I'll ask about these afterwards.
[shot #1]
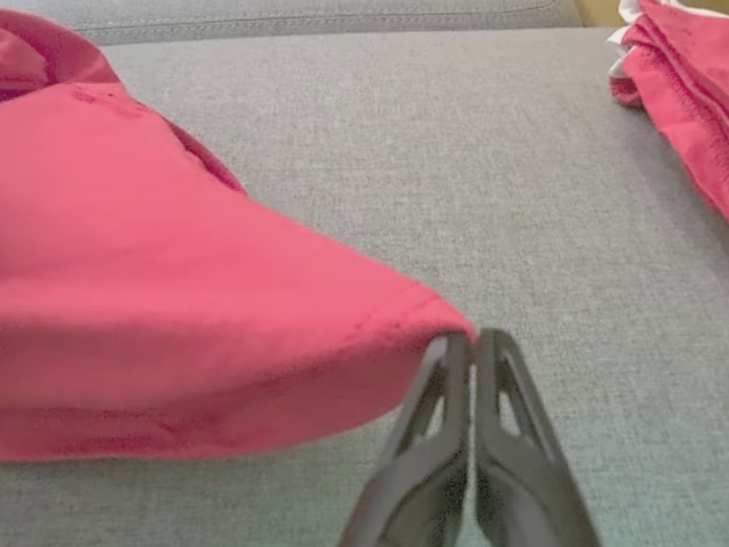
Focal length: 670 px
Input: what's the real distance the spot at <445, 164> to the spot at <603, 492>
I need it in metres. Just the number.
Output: 0.147
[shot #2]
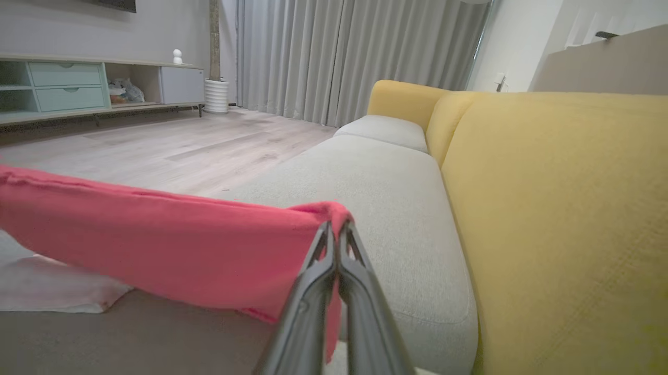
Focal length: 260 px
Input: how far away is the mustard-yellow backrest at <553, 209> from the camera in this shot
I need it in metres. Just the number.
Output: 0.331
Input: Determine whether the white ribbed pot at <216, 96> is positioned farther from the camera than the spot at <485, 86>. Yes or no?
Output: yes
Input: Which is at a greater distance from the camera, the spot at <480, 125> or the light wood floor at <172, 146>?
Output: light wood floor at <172, 146>
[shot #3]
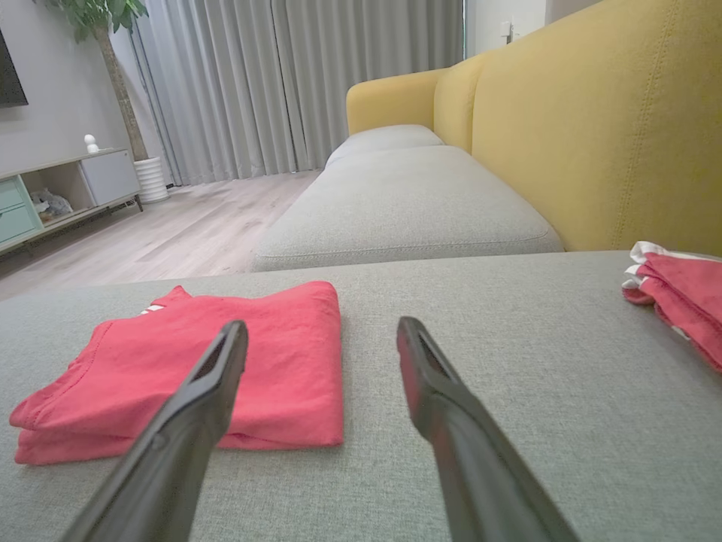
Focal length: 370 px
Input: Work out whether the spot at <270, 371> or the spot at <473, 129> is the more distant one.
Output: spot at <473, 129>
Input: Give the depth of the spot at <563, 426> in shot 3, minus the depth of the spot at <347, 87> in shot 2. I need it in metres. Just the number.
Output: -2.944
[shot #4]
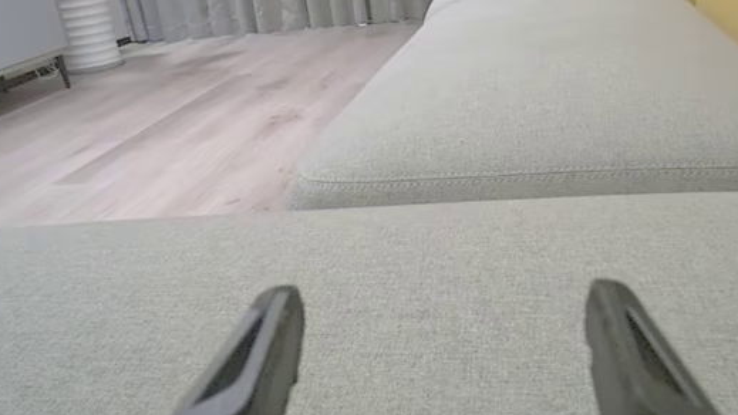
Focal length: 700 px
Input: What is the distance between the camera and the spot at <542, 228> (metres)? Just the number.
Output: 0.408
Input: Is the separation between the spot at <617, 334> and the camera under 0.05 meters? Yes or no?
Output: no
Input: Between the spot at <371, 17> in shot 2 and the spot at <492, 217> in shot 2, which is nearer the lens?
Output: spot at <492, 217> in shot 2
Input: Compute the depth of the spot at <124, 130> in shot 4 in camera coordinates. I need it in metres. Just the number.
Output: 2.304
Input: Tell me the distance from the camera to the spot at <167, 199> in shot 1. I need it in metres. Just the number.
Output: 0.142
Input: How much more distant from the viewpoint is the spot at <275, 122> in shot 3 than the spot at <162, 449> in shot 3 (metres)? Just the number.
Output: 3.458
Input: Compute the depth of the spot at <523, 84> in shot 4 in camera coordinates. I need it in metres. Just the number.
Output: 0.763
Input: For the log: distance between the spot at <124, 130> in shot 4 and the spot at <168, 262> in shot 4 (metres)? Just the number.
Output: 2.000
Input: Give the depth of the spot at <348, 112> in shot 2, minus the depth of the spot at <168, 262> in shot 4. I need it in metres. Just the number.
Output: 2.844
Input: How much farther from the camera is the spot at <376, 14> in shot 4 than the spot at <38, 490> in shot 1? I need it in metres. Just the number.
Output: 3.547
